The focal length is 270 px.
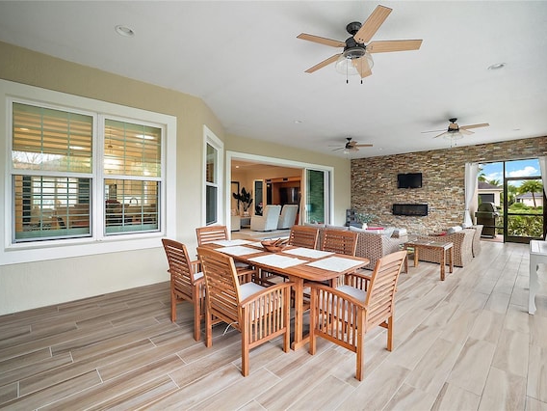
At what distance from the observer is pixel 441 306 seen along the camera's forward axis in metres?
3.14

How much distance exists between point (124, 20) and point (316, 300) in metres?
2.94

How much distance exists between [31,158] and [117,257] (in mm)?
1443

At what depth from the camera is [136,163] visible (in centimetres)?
375

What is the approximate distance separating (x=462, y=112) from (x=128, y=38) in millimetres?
5147

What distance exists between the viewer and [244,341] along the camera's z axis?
1928 millimetres

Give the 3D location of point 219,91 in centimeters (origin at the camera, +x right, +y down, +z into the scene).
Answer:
(-79, -167, 393)

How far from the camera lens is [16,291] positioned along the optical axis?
2955 millimetres

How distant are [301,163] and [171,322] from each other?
6402 mm

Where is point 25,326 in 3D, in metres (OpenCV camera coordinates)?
(-2.43, 1.19, 2.69)

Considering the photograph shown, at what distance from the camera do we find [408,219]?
8.59 meters

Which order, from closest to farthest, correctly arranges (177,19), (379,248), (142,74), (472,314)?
1. (177,19)
2. (472,314)
3. (142,74)
4. (379,248)

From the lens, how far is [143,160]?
3.81m

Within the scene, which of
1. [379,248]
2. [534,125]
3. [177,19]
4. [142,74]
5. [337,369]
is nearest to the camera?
[337,369]

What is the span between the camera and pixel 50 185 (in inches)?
126

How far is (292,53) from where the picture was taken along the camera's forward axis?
283cm

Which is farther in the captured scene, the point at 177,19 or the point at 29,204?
the point at 29,204

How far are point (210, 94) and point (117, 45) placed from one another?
1.41m

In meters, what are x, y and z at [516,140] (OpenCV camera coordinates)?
(6.31, -1.68, 6.69)

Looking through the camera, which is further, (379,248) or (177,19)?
(379,248)

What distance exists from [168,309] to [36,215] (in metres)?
1.83

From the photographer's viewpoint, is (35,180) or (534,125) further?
(534,125)

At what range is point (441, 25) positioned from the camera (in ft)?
7.60
